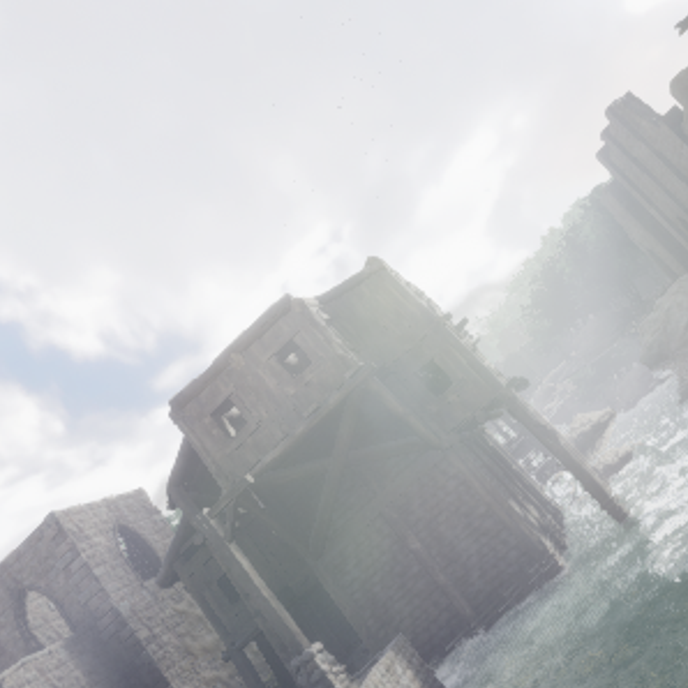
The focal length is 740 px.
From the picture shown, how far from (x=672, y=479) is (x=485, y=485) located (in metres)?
5.03

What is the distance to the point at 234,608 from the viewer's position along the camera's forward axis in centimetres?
2528

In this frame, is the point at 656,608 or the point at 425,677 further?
the point at 425,677

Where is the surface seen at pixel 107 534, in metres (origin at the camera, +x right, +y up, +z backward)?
(-9.76, -7.94, -34.47)

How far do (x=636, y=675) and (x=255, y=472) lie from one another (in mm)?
12001

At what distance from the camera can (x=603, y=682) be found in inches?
433

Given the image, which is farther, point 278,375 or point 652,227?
point 652,227

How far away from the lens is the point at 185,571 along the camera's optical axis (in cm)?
2579

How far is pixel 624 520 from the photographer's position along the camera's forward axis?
19268 mm

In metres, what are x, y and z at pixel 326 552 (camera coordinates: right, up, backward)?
(-0.30, -5.79, -21.79)

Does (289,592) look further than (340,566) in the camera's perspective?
Yes

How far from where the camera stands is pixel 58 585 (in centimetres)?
3280

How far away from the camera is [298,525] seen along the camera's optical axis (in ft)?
72.9

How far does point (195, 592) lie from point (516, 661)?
13246 millimetres

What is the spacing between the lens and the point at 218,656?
1339 inches

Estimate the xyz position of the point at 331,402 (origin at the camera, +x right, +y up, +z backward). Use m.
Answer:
(-0.18, -1.46, -19.90)

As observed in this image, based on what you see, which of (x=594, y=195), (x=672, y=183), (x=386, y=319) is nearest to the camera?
(x=386, y=319)

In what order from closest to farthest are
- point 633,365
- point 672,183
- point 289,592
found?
point 289,592 < point 672,183 < point 633,365

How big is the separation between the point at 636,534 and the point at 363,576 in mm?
7864

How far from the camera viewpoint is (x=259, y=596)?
16.2m

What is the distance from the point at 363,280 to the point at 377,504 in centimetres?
657

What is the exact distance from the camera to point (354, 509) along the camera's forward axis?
21.8 m

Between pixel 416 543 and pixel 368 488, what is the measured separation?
6.74 feet
